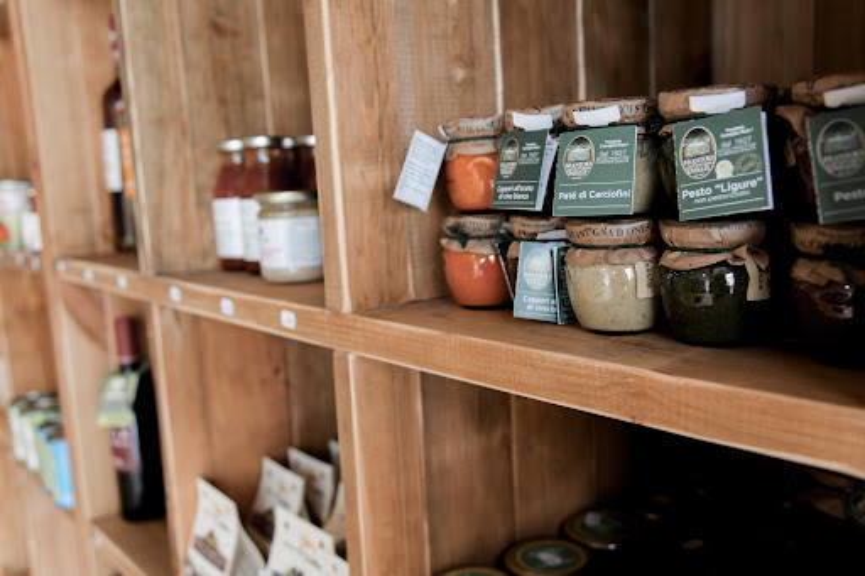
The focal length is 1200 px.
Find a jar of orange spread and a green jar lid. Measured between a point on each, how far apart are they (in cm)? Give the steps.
Jar of orange spread: pixel (472, 161), depth ≈ 91.6 cm
Green jar lid: pixel (546, 558), depth ≈ 102.7 cm
Offset in the image plane ≈ 33.5 cm
Depth offset = 102.7 - 91.6 = 11.1 cm
Total distance = √(offset in the image plane² + depth offset²) = √(33.5² + 11.1²) = 35.3 cm
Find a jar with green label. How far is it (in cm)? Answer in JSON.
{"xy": [696, 110], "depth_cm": 75.3}
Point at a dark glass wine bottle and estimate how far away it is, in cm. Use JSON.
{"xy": [115, 156], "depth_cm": 160.0}
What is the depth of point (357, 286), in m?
0.941
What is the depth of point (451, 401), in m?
1.013
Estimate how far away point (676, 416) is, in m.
0.713
